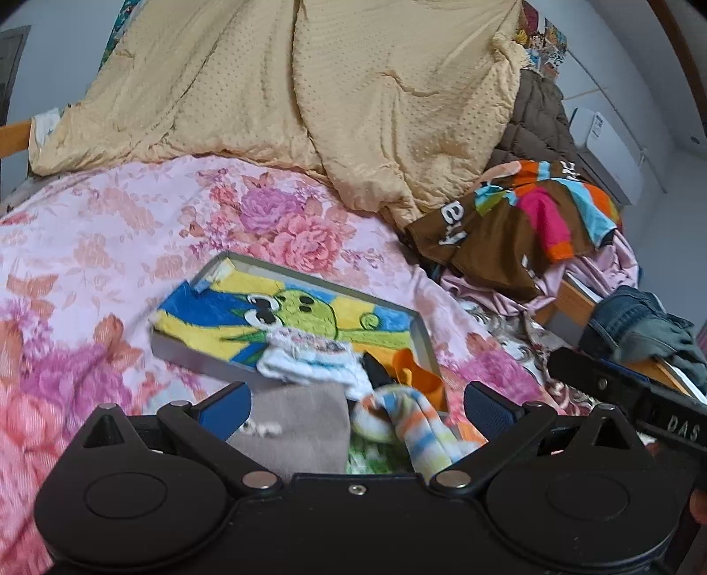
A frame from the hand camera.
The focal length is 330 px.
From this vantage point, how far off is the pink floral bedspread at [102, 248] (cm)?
32.0 cm
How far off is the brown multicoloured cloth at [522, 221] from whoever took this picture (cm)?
59.9 cm
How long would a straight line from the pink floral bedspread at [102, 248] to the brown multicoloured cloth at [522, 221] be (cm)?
72.0 cm
